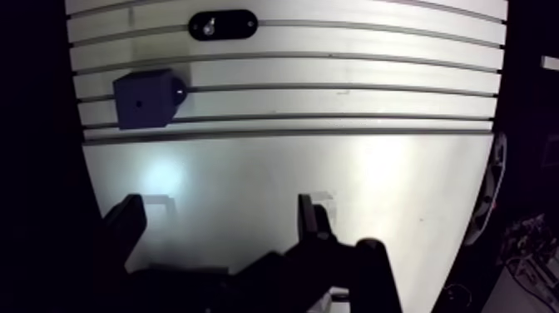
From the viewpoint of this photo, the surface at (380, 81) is 498 mm away.
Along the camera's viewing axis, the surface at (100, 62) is 450 mm out.
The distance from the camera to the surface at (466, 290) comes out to 2230 mm.
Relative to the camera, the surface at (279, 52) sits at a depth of 474 mm.
